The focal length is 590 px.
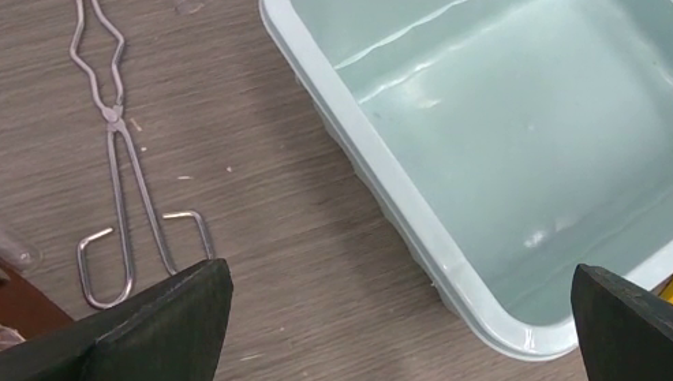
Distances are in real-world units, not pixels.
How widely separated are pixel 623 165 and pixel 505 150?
0.085 m

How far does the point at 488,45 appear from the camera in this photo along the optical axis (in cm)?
41.5

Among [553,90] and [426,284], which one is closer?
[426,284]

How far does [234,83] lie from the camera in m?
0.408

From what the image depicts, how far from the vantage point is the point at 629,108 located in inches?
15.90

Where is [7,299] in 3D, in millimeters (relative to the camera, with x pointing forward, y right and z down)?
(329, -170, 57)

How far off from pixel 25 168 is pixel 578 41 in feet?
1.258

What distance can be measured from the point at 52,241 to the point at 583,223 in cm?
33.7

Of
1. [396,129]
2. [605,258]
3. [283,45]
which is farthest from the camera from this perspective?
[396,129]

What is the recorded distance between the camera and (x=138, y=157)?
0.393 meters

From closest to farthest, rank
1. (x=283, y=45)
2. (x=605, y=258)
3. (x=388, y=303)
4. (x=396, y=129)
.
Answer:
(x=283, y=45)
(x=605, y=258)
(x=388, y=303)
(x=396, y=129)

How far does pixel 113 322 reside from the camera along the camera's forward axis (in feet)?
0.341

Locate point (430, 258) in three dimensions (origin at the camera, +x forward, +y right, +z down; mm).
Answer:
(231, 38, 27)

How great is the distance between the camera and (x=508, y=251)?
0.374 m

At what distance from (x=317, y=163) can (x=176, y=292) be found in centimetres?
27.6

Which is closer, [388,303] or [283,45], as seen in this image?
[283,45]

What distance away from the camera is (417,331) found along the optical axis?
0.365m

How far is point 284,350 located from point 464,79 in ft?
0.713

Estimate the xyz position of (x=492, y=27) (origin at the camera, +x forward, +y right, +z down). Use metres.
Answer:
(0.418, 0.113, -0.118)

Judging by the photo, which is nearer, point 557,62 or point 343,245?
point 343,245

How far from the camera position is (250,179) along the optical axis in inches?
15.36

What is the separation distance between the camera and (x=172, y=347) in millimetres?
117

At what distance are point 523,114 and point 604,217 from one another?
0.090m
